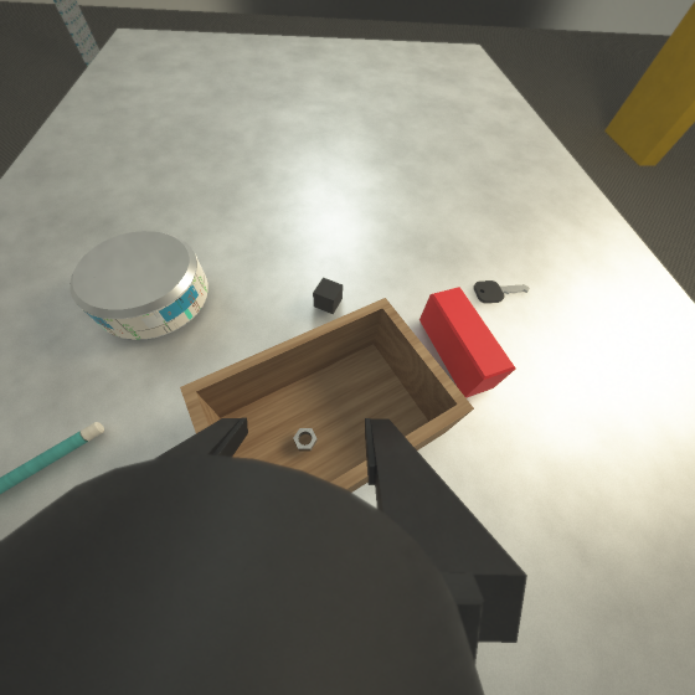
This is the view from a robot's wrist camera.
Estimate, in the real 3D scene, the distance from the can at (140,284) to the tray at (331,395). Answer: ~15.3 cm.
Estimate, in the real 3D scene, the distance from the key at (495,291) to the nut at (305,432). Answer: ~20.4 cm.
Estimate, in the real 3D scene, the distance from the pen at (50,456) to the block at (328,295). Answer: ~20.0 cm.
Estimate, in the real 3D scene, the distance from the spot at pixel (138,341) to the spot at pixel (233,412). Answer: ~9.7 cm.
